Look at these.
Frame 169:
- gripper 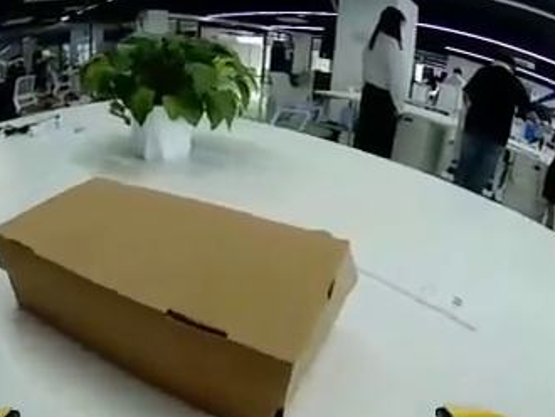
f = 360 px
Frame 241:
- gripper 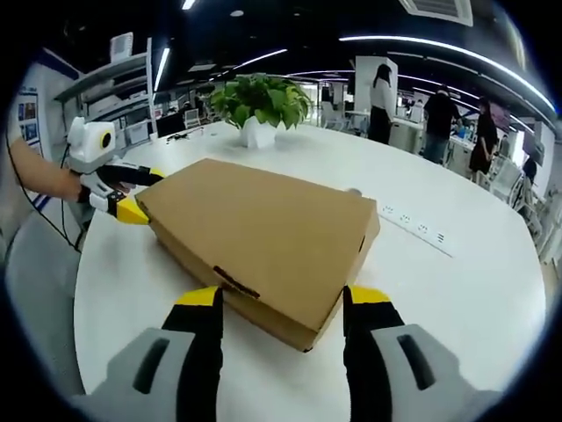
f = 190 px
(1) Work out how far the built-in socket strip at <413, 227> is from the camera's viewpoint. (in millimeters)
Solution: 275 millimetres
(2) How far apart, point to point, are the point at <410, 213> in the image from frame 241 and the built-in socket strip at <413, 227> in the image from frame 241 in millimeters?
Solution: 51 millimetres
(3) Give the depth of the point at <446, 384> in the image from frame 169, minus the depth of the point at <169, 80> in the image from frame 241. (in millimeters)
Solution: -4168 millimetres
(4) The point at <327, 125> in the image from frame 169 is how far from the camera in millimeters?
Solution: 3858 millimetres
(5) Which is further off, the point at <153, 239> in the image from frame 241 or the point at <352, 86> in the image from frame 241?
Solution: the point at <352, 86> in the image from frame 241
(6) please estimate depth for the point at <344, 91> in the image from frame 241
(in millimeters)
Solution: 4636 millimetres
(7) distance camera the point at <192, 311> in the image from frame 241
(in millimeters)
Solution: 73 millimetres
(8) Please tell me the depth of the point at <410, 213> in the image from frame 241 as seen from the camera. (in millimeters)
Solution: 312 millimetres
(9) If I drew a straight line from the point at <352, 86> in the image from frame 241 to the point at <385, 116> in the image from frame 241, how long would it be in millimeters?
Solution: 3456 millimetres
